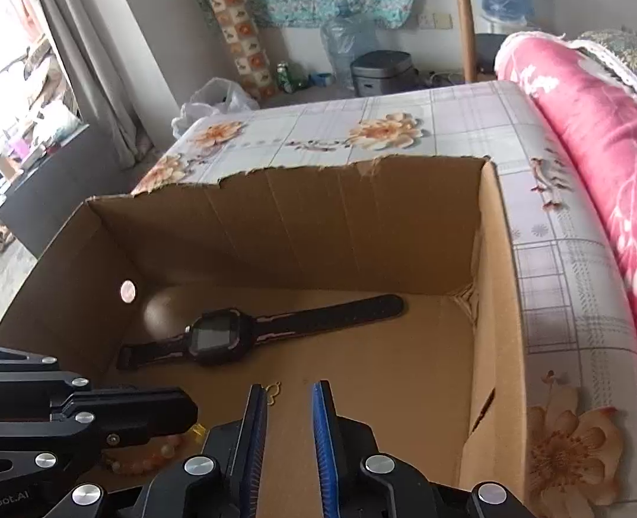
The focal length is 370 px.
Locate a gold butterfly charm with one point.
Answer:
(273, 388)

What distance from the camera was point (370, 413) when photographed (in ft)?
0.68

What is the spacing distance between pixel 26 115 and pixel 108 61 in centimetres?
58.9

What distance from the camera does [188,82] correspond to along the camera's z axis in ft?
5.21

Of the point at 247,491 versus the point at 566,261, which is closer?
the point at 247,491

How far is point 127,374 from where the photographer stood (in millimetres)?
264

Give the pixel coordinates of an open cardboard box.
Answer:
(493, 332)

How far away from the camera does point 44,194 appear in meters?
1.18

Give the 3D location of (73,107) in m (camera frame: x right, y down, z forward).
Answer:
(-1.148, -0.785, 1.370)

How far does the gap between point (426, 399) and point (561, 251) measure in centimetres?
15.7

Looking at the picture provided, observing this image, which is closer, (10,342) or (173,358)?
(10,342)

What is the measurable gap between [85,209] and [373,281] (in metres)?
0.24

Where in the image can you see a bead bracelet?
(140, 466)

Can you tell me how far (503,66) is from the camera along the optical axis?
1.893ft

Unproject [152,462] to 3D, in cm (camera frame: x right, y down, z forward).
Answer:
(-11.1, 13.4, 19.9)

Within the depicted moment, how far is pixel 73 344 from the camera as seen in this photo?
9.45 inches

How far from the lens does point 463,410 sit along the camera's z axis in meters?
0.19

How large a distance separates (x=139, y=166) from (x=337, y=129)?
153.9 cm

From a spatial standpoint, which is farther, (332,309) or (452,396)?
(332,309)

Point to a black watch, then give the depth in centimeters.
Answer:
[215,335], 25.6 centimeters

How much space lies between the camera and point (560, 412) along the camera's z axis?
0.16 meters
